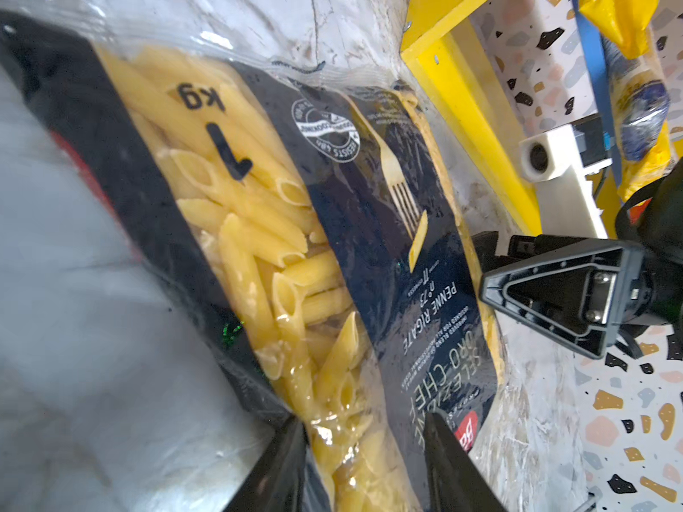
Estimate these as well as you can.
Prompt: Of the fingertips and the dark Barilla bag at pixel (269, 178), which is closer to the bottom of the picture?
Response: The fingertips.

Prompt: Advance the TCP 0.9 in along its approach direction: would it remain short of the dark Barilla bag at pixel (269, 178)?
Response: Yes.

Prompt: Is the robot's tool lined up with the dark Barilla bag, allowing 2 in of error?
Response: No.

